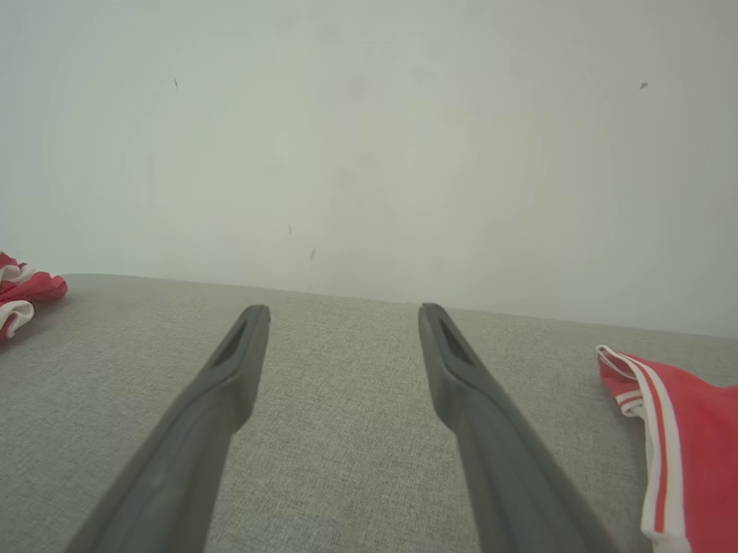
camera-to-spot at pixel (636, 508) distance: 7 in
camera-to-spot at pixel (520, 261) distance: 17 in
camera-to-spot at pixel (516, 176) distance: 17 in
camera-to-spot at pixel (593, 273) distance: 17 in
